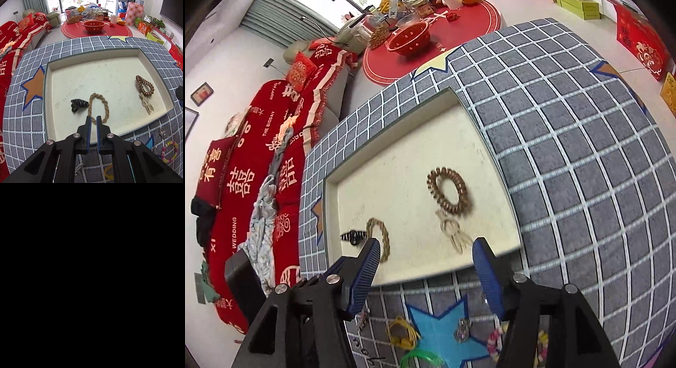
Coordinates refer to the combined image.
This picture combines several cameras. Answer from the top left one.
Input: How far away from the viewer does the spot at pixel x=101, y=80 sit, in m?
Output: 0.21 metres
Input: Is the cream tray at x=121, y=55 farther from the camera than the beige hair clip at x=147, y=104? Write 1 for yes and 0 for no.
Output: 1
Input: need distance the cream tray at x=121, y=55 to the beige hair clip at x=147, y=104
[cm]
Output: 16 centimetres
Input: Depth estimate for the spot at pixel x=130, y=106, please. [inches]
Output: 7 inches
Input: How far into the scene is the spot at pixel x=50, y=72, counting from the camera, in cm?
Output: 22 centimetres
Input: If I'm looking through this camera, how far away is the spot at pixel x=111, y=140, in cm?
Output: 6 centimetres
